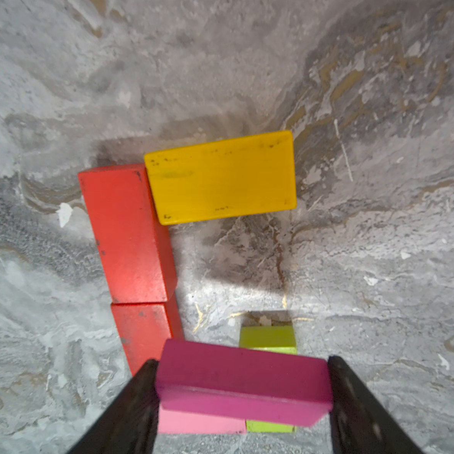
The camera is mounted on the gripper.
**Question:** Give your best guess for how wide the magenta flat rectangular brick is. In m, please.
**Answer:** 0.024

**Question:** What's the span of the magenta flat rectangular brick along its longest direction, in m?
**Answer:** 0.058

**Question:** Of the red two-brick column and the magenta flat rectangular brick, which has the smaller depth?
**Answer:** magenta flat rectangular brick

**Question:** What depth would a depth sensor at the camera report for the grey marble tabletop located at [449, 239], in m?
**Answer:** 0.122

